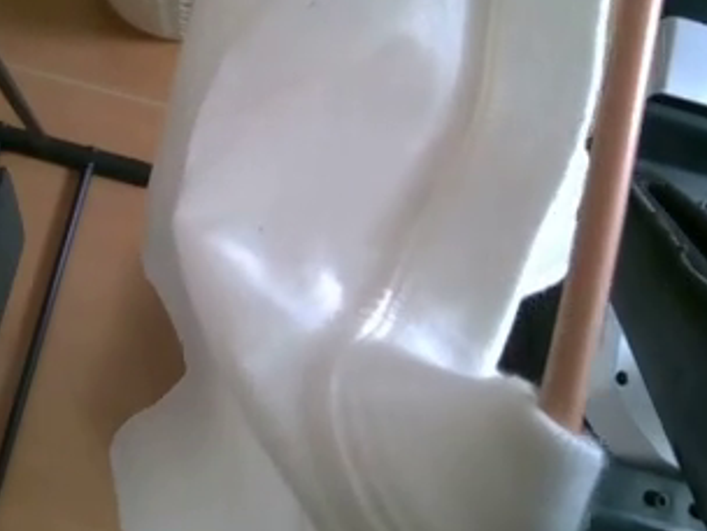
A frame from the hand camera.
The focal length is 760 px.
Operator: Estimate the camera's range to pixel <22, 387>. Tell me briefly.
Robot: Close to 4.1 feet.
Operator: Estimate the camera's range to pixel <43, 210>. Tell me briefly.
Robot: Close to 4.2 feet.
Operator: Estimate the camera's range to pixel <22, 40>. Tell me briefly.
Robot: Close to 4.3 feet.
